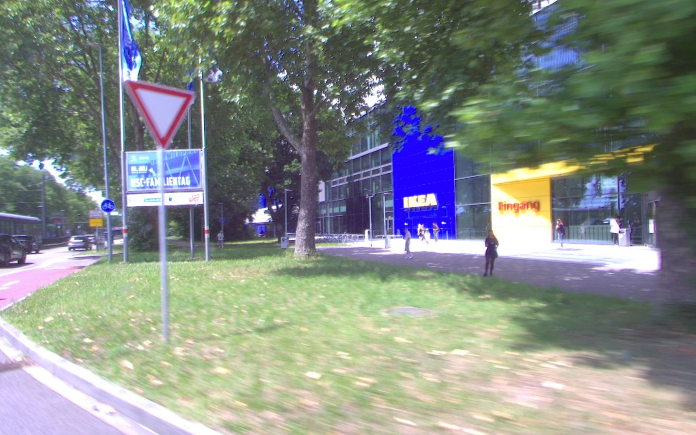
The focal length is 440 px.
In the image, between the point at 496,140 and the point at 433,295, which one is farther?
the point at 433,295

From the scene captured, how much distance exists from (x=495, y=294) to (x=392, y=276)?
2543 mm

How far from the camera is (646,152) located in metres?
4.36

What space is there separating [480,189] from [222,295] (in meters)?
49.2

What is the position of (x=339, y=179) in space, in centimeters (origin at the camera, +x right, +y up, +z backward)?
(-128, 522, -6328)

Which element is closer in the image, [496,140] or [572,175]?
[572,175]

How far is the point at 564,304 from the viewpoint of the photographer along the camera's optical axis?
7859 mm

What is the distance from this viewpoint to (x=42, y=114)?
24721 mm

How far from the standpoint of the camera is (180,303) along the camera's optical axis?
23.7ft

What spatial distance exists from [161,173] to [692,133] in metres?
17.1

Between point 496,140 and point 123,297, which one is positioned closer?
point 496,140

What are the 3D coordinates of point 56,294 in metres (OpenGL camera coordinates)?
(-6.31, -1.59, -9.47)

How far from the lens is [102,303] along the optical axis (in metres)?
7.73

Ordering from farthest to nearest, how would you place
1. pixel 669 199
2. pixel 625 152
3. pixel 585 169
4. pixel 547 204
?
1. pixel 547 204
2. pixel 669 199
3. pixel 625 152
4. pixel 585 169

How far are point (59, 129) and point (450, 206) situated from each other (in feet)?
100.0

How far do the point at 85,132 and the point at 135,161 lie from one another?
24758 mm

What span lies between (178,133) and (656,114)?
15.9 ft

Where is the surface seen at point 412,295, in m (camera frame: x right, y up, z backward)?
(1.15, -1.35, -7.83)

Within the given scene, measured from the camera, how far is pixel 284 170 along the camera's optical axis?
43.6 meters

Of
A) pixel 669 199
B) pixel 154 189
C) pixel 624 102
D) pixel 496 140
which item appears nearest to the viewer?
pixel 624 102

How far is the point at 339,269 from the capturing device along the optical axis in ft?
41.1

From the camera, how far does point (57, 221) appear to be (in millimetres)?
66650

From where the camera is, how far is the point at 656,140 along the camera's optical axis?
12.5 ft
